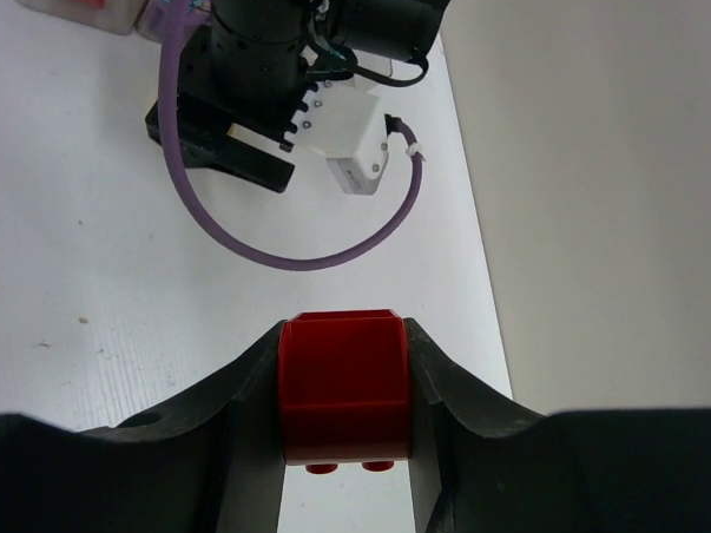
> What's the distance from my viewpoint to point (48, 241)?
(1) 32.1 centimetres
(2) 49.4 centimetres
(1)
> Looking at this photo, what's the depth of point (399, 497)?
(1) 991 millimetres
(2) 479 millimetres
(2)
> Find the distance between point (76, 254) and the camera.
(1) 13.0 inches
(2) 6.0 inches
(1)
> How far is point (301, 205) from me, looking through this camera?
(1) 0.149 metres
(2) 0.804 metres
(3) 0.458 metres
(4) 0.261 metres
(3)
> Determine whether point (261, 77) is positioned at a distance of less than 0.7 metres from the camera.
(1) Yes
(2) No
(1)
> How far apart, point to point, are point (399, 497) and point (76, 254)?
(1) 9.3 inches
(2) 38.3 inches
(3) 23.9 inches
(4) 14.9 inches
(4)
